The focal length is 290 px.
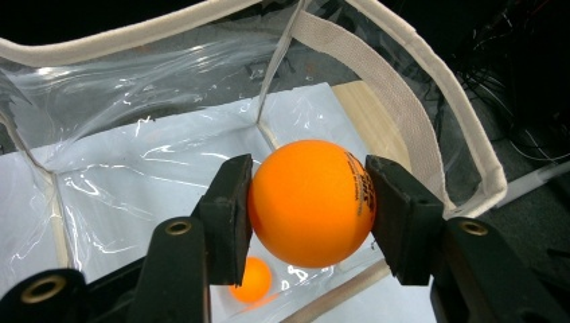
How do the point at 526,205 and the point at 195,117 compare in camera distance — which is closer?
the point at 195,117

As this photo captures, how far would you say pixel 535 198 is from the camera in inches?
50.31

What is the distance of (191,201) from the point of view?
1.015 feet

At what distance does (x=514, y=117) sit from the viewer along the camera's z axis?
4.634ft

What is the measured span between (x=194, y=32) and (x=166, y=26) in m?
0.030

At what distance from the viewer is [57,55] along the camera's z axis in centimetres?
12.4

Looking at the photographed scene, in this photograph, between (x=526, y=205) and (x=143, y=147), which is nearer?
(x=143, y=147)

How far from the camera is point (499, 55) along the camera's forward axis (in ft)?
5.023

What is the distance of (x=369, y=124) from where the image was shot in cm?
43.6

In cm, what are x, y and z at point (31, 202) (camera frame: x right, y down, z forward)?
(-23.9, 4.0, 27.4)

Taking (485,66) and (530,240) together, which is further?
(485,66)

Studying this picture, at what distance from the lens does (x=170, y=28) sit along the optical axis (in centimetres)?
14.4

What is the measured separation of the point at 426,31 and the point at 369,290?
1358 mm

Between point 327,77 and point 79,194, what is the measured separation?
348mm

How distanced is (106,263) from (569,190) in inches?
71.71

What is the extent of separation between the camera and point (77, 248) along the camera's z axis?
0.267m

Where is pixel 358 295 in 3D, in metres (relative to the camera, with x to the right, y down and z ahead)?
(0.077, 0.141, 0.306)
